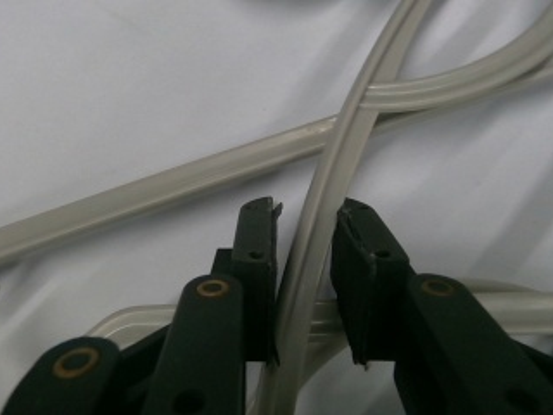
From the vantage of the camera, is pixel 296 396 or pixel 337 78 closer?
pixel 296 396

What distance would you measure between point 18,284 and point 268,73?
11.3cm

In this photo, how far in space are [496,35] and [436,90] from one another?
0.063 m

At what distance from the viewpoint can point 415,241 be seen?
0.401ft

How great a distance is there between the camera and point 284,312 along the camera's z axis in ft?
0.280

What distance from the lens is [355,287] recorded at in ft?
0.258

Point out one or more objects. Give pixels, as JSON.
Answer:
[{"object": "thin hanger bar", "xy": [310, 260]}]

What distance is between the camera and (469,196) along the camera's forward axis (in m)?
0.125

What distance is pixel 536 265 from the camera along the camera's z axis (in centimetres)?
12.0

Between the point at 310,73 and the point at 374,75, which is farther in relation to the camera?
the point at 310,73

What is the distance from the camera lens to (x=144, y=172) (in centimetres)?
13.0

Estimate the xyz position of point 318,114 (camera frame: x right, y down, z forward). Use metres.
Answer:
(0.015, -0.032, 0.132)

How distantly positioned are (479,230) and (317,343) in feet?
0.224

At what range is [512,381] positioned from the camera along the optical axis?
0.049 meters

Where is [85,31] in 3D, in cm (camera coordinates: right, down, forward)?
(-7.4, -6.8, 14.2)

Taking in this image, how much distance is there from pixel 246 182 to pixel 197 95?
0.124 ft

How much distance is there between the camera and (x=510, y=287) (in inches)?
4.58
